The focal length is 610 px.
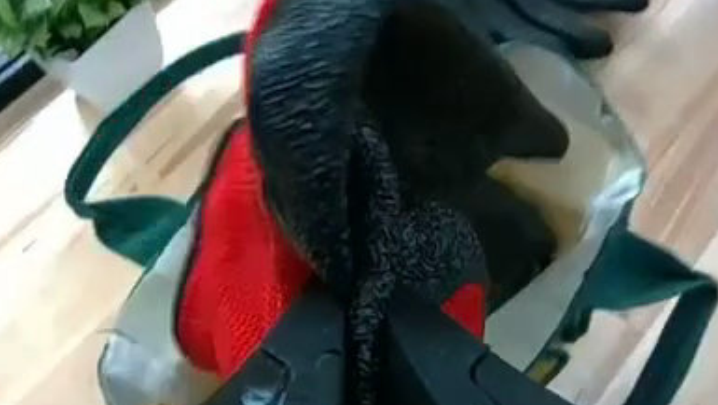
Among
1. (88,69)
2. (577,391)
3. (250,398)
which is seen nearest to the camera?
(250,398)

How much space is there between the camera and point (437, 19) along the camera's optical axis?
0.361ft

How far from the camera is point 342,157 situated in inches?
3.74

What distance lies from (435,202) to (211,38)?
36.2 centimetres

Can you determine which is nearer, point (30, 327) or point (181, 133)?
point (30, 327)

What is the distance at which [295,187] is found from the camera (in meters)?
0.094

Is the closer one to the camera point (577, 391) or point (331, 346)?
point (331, 346)

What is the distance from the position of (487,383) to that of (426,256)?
0.137 ft

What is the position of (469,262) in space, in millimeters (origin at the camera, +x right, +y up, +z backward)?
(20, -11, -116)

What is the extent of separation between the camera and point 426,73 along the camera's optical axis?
4.43 inches

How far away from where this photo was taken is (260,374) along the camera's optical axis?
68mm

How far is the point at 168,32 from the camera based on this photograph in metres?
0.440

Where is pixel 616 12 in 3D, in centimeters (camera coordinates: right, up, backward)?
(17.2, 12.9, -42.7)

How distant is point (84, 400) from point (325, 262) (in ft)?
0.919

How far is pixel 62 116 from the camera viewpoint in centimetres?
40.8

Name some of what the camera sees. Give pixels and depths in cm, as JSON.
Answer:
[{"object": "glove", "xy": [385, 146], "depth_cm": 10.6}]

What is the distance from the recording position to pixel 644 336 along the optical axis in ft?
1.064

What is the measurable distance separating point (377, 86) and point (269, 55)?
0.020 metres
